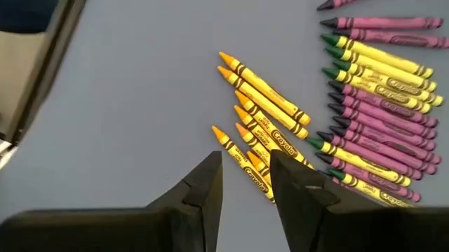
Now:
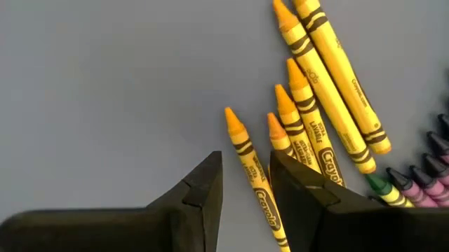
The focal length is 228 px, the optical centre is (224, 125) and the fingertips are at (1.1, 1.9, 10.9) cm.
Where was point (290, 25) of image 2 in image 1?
[229, 74]
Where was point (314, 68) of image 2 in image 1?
[249, 91]
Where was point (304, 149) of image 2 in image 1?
[262, 134]
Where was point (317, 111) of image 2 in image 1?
[260, 111]
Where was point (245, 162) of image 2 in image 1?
[231, 153]
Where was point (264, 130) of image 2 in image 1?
[237, 133]
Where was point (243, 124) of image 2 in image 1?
[224, 132]
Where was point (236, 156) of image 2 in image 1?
[226, 151]
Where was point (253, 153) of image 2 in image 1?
[234, 146]
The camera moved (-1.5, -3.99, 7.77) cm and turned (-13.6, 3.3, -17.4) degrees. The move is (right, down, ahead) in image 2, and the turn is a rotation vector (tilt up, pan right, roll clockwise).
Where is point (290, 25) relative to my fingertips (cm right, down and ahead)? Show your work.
Match in image 1: (229, 74)
Lens distortion: small
Without the rotation = (229, 74) rotated by (13.6, -3.3, 17.4) degrees = (241, 16)
Parallax in x = 241 − 290 = -49 px
Pixels from centre = 241 − 224 = 17 px
Depth = (focal length × move right − pixels from centre × move ahead) ÷ parallax = (228 × (-1.5) − 17 × 7.77) ÷ (-49) = (-342 − 132.09) ÷ (-49) = -474.09 ÷ (-49) = 9.7 cm
Right of the camera = (x − centre x) × depth ÷ focal length = (290 − 224) × 9.7 ÷ 228 = 2.8 cm
Down from the camera = (y − centre y) × depth ÷ focal length = (25 − 125) × 9.7 ÷ 228 = -4.3 cm
Offset = (right, down, depth) − fingertips = (2.8, -4.3, 9.7) − (1.1, 1.9, 10.9) = (1.7, -6.2, -1.2) cm
Between the fingers? no
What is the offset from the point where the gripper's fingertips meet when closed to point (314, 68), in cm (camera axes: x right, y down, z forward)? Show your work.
Match in image 1: (249, 91)
Lens distortion: small
Without the rotation = (249, 91) rotated by (13.6, -3.3, 17.4) degrees = (255, 42)
Parallax in x = 255 − 314 = -59 px
Pixels from centre = 255 − 224 = 31 px
Depth = (focal length × move right − pixels from centre × move ahead) ÷ parallax = (228 × (-1.5) − 31 × 7.77) ÷ (-59) = (-342 − 240.87) ÷ (-59) = -582.87 ÷ (-59) = 9.9 cm
Right of the camera = (x − centre x) × depth ÷ focal length = (314 − 224) × 9.9 ÷ 228 = 3.9 cm
Down from the camera = (y − centre y) × depth ÷ focal length = (68 − 125) × 9.9 ÷ 228 = -2.5 cm
Offset = (right, down, depth) − fingertips = (3.9, -2.5, 9.9) − (1.1, 1.9, 10.9) = (2.8, -4.4, -1.0) cm
Between the fingers? no
